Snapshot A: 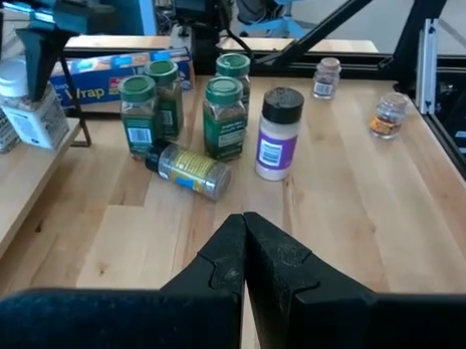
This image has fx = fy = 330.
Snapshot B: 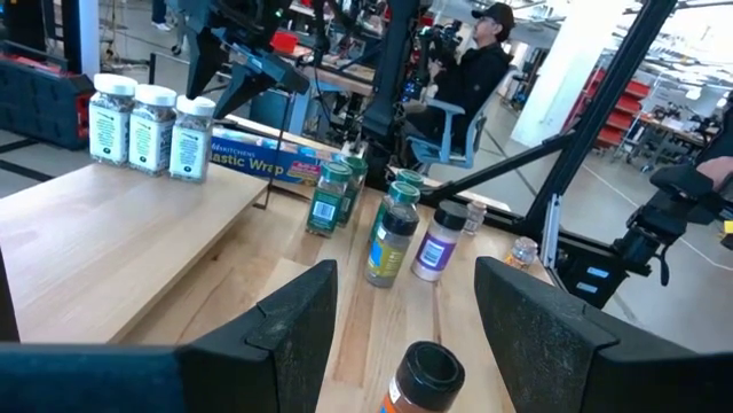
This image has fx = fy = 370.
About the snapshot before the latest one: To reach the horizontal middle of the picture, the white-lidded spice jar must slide right.
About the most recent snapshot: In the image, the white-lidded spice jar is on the left.
